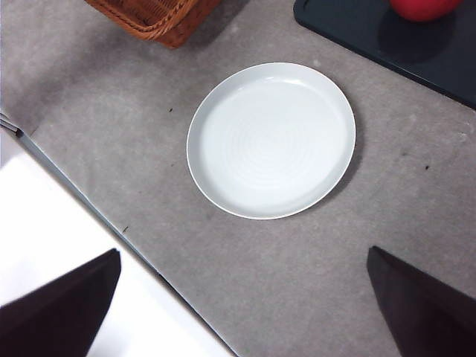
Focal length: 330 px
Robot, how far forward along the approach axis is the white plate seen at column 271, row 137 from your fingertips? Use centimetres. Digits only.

26.2

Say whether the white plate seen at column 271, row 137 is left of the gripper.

No

